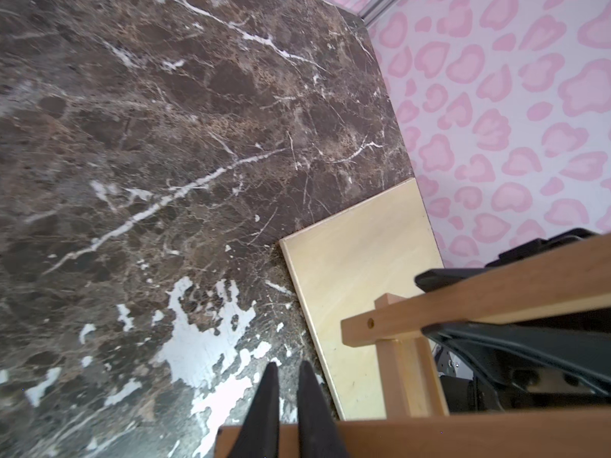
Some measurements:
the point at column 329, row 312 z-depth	34.6 cm.
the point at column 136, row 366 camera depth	19.2 cm.
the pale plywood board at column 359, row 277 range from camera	40.6 cm.
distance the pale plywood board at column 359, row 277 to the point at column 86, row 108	37.3 cm.
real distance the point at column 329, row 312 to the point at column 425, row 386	18.4 cm.
